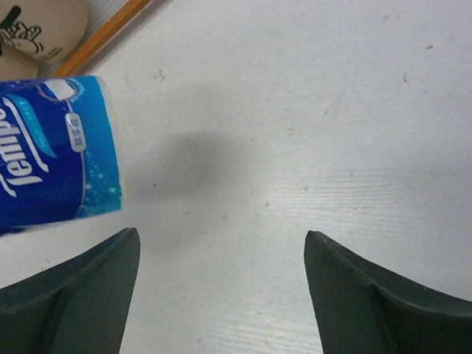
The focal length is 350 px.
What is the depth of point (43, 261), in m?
0.444
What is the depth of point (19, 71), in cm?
45.9
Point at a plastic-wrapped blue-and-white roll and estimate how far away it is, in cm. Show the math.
Pixel: (8, 137)
Edge pixels: (4, 82), (19, 231)
Size in pixels = sqrt((19 - 4)**2 + (231 - 82)**2) = 150 px
Actual size ~ 9.2 cm
Depth = focal length * actual size / size in pixels = 350 * 9.2 / 150 = 21.5 cm
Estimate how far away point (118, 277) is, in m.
0.119
